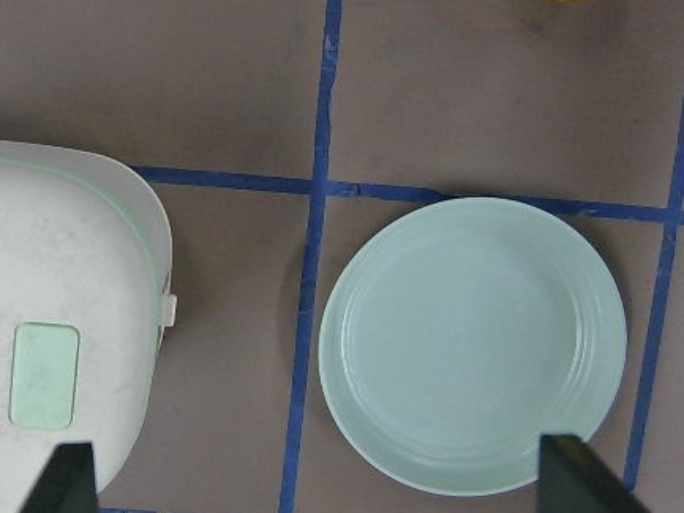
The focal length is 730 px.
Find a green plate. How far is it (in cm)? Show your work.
Pixel: (473, 327)
Opposite edges: (349, 441), (593, 248)
Size in the image = sqrt((593 - 349)^2 + (441 - 248)^2) = 311 px
Actual size: about 20.3 cm
Distance = focal length * actual size / size in the image = 730 * 20.3 / 311 = 47.6 cm
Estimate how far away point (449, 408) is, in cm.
49.4
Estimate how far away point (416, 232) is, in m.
0.47
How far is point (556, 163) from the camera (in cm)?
48.3
